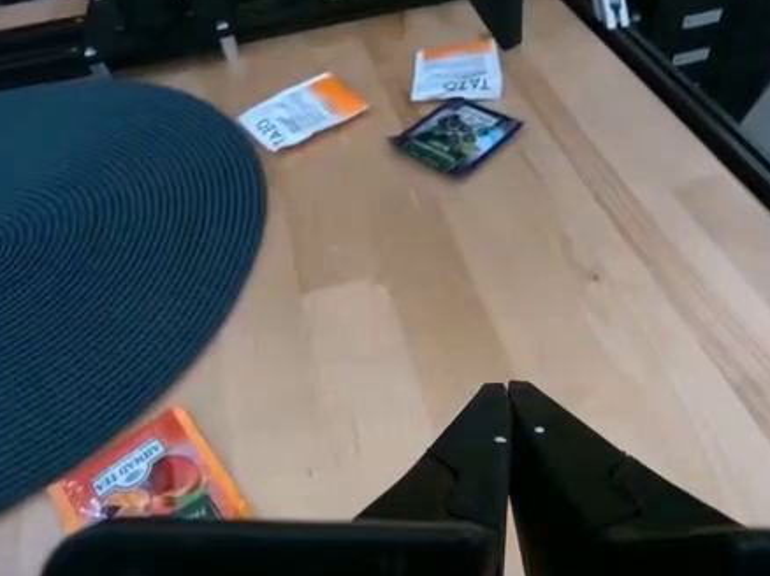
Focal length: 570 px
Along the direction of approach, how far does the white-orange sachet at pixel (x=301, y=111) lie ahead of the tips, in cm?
Roughly 34.9 cm.

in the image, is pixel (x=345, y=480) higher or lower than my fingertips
Pixel (x=345, y=480) is lower in the image.

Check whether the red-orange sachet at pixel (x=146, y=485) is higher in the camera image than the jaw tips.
No.

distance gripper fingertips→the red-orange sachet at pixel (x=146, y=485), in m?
About 0.208 m from the red-orange sachet at pixel (x=146, y=485).

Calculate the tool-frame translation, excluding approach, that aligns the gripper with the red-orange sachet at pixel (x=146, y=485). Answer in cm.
To line the gripper up with the red-orange sachet at pixel (x=146, y=485) in its own frame, it should move 14.1 cm to the left and 10.4 cm down.

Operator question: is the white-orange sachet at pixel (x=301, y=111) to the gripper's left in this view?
yes

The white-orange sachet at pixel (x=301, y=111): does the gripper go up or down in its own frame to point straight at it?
To aim directly at the white-orange sachet at pixel (x=301, y=111), the end effector must shift, in its own frame, up.

